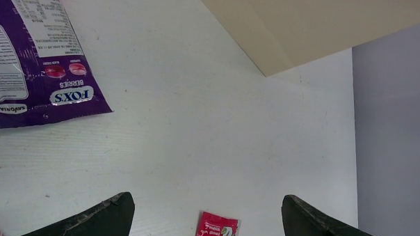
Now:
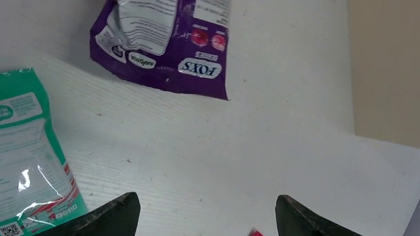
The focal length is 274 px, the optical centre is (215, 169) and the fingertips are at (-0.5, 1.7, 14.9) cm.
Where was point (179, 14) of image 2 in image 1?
[23, 60]
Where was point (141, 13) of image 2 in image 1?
out of view
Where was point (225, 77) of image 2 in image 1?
[102, 94]
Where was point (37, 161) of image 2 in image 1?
out of view
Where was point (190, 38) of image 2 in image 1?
[46, 74]
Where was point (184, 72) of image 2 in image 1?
[60, 104]
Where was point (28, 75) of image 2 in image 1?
out of view
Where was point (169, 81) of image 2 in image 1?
[47, 116]
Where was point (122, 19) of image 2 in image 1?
out of view
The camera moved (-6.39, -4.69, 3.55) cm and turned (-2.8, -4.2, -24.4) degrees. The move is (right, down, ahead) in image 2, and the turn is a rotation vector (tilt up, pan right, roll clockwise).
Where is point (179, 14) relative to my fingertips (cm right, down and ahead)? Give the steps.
Same point in image 1: (23, 60)
Lens distortion: small
Without the rotation = (23, 60) rotated by (2.8, 4.2, 24.4) degrees = (109, -16)
Parallax in x = 109 - 179 = -70 px
Pixels from centre = 109 - 215 = -106 px
Depth = (focal length × move right - pixels from centre × move ahead) / parallax = (274 × (-6.39) - (-106) × 3.55) / (-70) = (-1750.86 - (-376.3)) / (-70) = -1374.56 / (-70) = 19.6 cm
Right of the camera = (x - centre x) × depth / focal length = (179 - 215) × 19.6 / 274 = -2.6 cm
Down from the camera = (y - centre y) × depth / focal length = (14 - 169) × 19.6 / 274 = -11.1 cm
Offset = (right, down, depth) - fingertips = (-2.6, -11.1, 19.6) - (-0.5, 1.7, 14.9) = (-2.1, -12.8, 4.7) cm
Would closing now pinch that exact spot? no
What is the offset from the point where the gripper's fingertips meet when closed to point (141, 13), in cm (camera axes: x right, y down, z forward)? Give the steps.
Same point in image 1: out of view, so can't triangulate
Estimated depth ≈ 17.9 cm
Right of the camera ≈ -4.9 cm
Down from the camera ≈ -10.4 cm
Offset = (right, down, depth) - fingertips = (-4.9, -10.4, 17.9) - (-0.5, 1.7, 14.9) = (-4.4, -12.1, 3.0) cm
Would closing now pinch that exact spot? no
